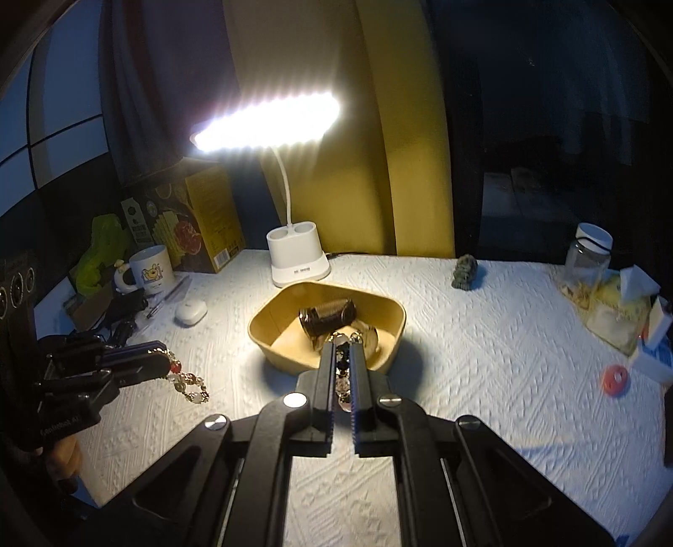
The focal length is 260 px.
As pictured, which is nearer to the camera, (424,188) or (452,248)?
(424,188)

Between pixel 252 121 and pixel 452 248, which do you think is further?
pixel 452 248

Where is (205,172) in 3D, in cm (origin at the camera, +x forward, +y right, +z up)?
(43.1, -27.0, 21.8)

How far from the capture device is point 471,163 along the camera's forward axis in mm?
379

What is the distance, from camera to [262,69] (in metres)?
0.309

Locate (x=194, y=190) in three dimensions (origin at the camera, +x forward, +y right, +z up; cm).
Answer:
(41.4, -27.9, 17.3)

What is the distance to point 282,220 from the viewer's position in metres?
0.554

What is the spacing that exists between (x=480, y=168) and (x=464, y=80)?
0.173 m

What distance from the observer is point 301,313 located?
30.2cm

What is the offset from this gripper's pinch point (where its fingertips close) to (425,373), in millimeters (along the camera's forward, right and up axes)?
(128, 92, -64)

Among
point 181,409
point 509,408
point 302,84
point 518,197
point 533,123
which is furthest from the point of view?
point 518,197

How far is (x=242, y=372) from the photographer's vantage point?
292 mm

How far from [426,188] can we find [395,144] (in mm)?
82

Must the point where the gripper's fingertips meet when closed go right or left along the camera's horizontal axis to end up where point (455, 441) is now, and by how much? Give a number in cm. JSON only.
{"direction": "right", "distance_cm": 3.3}

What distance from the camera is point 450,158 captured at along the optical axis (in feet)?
1.063

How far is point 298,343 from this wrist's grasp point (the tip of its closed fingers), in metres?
0.200

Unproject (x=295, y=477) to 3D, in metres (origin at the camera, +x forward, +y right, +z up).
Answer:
(0.180, -0.040, -0.177)

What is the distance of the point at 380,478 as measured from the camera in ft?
0.564

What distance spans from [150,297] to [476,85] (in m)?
0.767

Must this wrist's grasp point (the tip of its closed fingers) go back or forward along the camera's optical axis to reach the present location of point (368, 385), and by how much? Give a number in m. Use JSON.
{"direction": "back", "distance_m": 0.041}

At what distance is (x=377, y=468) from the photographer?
180mm

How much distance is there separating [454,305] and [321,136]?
1.100 ft

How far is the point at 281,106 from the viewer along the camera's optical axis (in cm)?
20.5

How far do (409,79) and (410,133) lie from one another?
0.083m

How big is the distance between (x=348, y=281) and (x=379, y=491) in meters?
0.320

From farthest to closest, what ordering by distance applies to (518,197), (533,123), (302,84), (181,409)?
(518,197) > (533,123) > (302,84) > (181,409)

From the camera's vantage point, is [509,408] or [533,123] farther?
[533,123]
